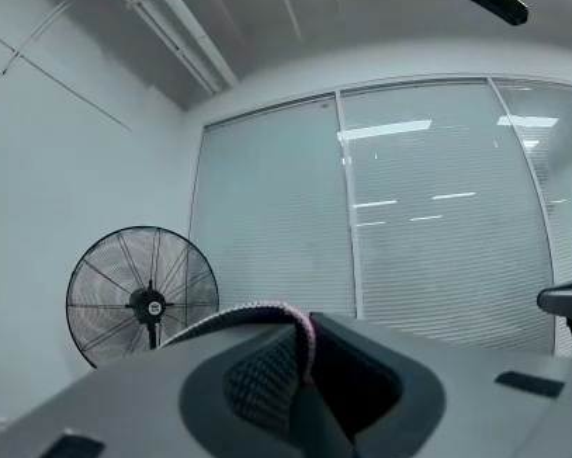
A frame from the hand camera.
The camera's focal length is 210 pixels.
Q1. what depth is point (425, 210) at
(Unit: centimeters)
A1. 92.8 centimeters

Q2. What's the z-distance of point (404, 160) from the camera, in centimeters?
A2. 100.8 centimeters

Q3. Could you estimate how far point (453, 89) is from the camera, in centimeters?
A3. 96.6 centimeters

Q4. What's the range from the camera to point (302, 217), in centimeters?
A4. 114.0 centimeters

Q5. Identify whichever of point (370, 65) and point (395, 186) lies farther from the camera.
A5. point (370, 65)

Q6. Please report the distance between the lens and point (394, 284). (Unit: centimeters)
A6. 91.6 centimeters

Q7. how far is point (394, 284) from point (425, 210) in real life
(Unit: centimeters)
A7. 40.2 centimeters

